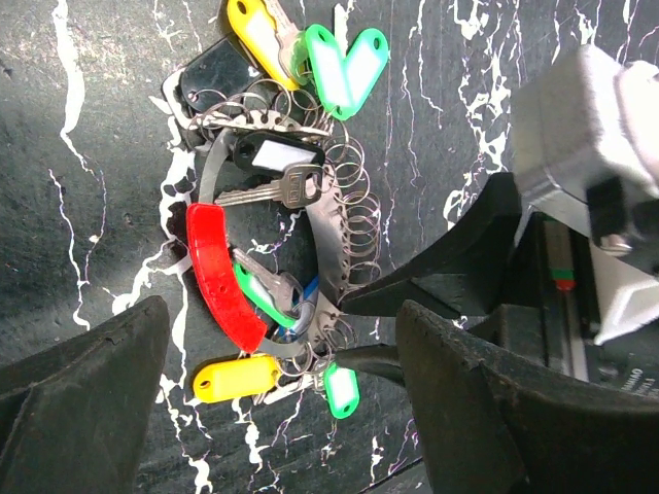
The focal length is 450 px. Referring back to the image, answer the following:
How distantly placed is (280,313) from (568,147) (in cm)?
15.4

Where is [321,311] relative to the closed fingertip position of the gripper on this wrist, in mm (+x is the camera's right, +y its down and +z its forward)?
(12, 18, 112)

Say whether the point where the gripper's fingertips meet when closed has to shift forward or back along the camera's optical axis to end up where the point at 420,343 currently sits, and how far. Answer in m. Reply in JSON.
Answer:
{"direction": "back", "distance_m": 0.024}

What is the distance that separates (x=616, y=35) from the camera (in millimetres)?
370

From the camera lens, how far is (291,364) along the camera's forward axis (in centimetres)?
25.9

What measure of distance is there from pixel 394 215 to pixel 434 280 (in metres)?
0.072

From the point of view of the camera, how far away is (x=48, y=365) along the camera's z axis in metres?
0.081

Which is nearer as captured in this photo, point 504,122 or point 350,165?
point 350,165

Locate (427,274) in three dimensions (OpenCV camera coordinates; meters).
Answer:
(0.045, 0.013, 0.212)

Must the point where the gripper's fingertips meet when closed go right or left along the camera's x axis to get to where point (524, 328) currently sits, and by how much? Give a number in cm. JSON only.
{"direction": "right", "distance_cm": 7.9}

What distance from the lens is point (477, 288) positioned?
0.217m

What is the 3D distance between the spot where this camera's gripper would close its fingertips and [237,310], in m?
0.070

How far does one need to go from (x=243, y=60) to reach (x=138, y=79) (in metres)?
0.047

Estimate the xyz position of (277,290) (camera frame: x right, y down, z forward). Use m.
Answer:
(-0.027, 0.023, 0.229)

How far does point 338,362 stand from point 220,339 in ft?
0.210

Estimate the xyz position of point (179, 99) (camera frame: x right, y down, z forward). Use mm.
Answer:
(-64, -63, 185)

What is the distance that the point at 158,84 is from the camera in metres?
0.179

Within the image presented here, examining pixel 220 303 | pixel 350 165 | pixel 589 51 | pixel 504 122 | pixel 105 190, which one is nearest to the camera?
pixel 589 51

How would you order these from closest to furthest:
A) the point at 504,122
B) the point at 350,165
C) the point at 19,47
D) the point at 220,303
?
the point at 19,47
the point at 220,303
the point at 350,165
the point at 504,122

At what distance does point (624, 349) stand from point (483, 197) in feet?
0.236

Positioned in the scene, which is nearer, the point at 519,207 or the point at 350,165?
the point at 519,207

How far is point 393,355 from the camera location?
0.695 feet

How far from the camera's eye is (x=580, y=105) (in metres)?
0.112

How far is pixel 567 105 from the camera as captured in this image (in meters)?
0.115

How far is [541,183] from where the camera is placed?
4.56 inches

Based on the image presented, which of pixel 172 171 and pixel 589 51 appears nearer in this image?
pixel 589 51

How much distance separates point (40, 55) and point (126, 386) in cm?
12.7
